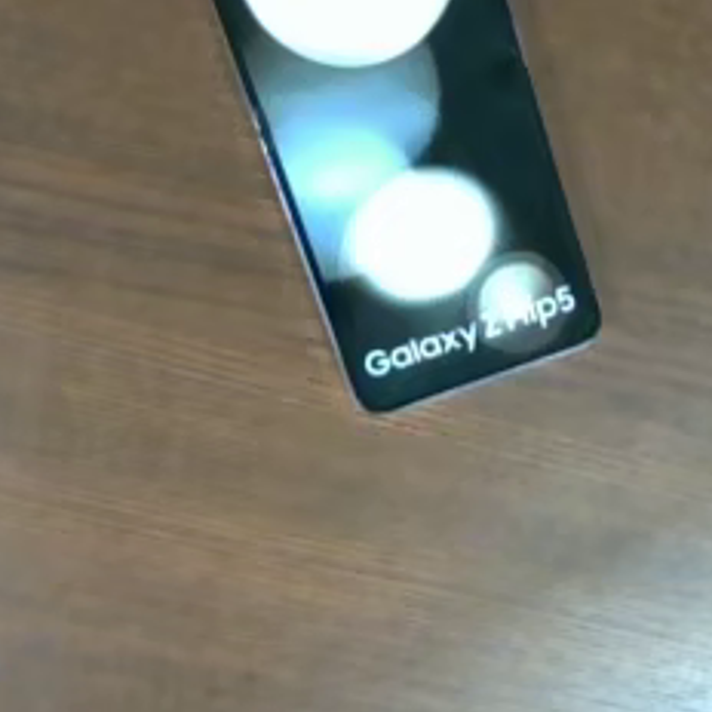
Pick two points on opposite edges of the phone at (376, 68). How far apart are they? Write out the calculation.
Actual span ≈ 7.1 cm
Endpoints: (253, 110), (515, 23)
Span in pixels = sqrt((515 - 253)^2 + (110 - 23)^2) = 276 px
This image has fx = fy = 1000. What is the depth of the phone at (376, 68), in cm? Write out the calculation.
Depth = focal length * actual span / span in pixels = 1000 * 7.1 / 276 = 25.7 cm
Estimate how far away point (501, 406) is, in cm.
28.3
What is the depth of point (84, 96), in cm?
25.6
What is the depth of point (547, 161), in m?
0.264
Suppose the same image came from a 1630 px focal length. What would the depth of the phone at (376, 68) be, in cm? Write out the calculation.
Depth = focal length * actual span / span in pixels = 1630 * 7.1 / 276 = 41.9 cm
